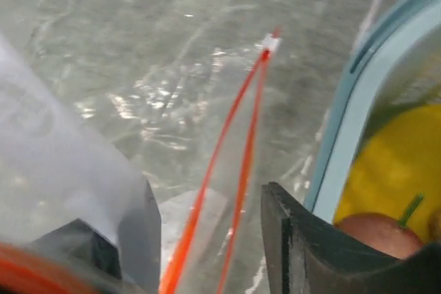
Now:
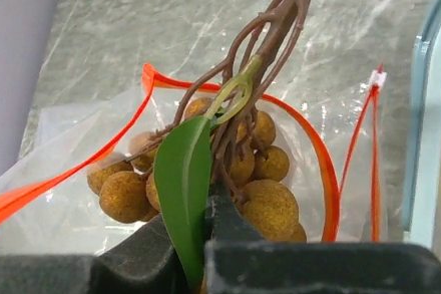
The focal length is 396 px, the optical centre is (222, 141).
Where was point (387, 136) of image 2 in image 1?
[291, 104]
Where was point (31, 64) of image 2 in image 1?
out of view
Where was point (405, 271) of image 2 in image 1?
on the gripper
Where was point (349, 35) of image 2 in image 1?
out of view
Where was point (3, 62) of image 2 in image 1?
out of view
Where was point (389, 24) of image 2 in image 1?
out of view
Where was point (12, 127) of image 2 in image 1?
out of view
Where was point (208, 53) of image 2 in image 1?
out of view
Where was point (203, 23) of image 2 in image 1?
out of view
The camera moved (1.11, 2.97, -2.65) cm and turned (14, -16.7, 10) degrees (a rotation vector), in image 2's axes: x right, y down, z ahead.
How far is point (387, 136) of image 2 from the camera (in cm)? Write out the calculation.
Match in image 1: (291, 104)
Lens distortion: small
With the camera's turn undone = (291, 104) rotated by (-14, 16.7, -10) degrees = (421, 179)
Shift in y = 179 - 136 = 43 px
Pixels from centre = 179 - 141 = 38 px
Depth = (focal length * move down - pixels from centre * move ahead) / shift = (396 * 2.97 - 38 * (-2.65)) / 43 = (1176.12 - (-100.7)) / 43 = 1276.82 / 43 = 29.7 cm
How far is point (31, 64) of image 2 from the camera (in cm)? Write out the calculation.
Match in image 1: out of view, so can't triangulate
Estimated depth ~ 58.2 cm
